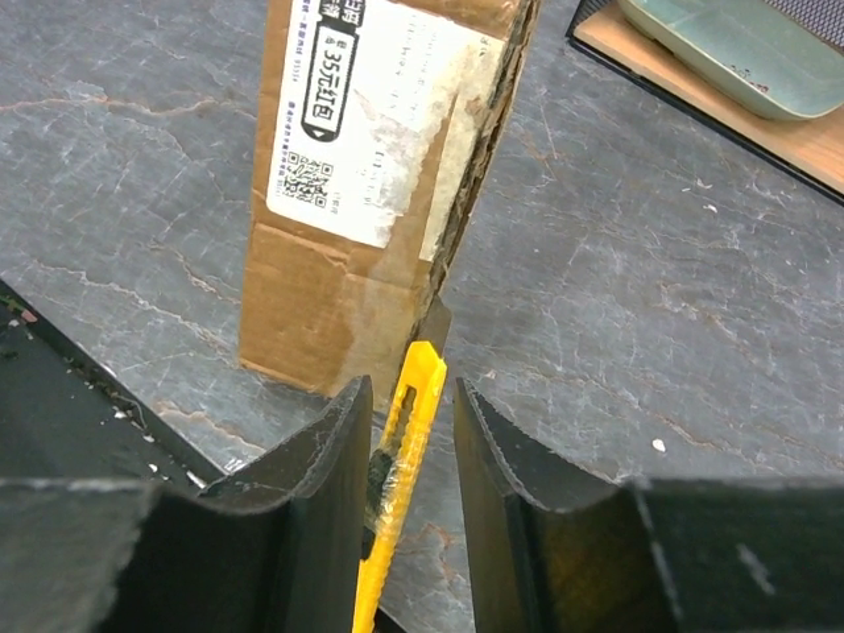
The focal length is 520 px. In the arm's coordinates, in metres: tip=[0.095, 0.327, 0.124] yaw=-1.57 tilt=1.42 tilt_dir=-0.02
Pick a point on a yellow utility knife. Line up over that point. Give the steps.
Yellow utility knife: pixel (397, 458)
Where the gripper would land: (396, 445)
Offset right in the image ≈ 0.001 m
Offset up in the image ≈ -0.004 m
Image right, in the arm's axes = (cos(yaw), sin(yaw)) = (cos(-1.57), sin(-1.57)) = (0.001, -1.000)
Image up, in the arm's axes = (-sin(yaw), cos(yaw)) = (1.000, 0.001)
Move = offset right × image right + offset up × image up = 0.001 × (0.001, -1.000) + (-0.004) × (1.000, 0.001) = (-0.004, -0.001) m
Target = tip + move = (0.095, 0.327) + (-0.004, -0.001) = (0.091, 0.326) m
Length of the move = √((-0.004)² + (-0.001)²) = 0.004 m
Lined up before moving (within 0.02 m)? 0.004 < 0.02, so yes
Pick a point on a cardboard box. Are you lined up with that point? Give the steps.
Cardboard box: pixel (385, 99)
Where the gripper would land: (396, 445)
Offset right in the image ≈ -0.013 m
Offset up in the image ≈ 0.080 m
Image right, in the arm's axes = (cos(yaw), sin(yaw)) = (cos(-1.57), sin(-1.57)) = (0.001, -1.000)
Image up, in the arm's axes = (-sin(yaw), cos(yaw)) = (1.000, 0.001)
Move = offset right × image right + offset up × image up = -0.013 × (0.001, -1.000) + 0.080 × (1.000, 0.001) = (0.080, 0.013) m
Target = tip + move = (0.095, 0.327) + (0.080, 0.013) = (0.175, 0.340) m
Length of the move = √(0.080² + 0.013²) = 0.081 m
Lined up (within 0.02 m)? 0.081 ≥ 0.02, so no
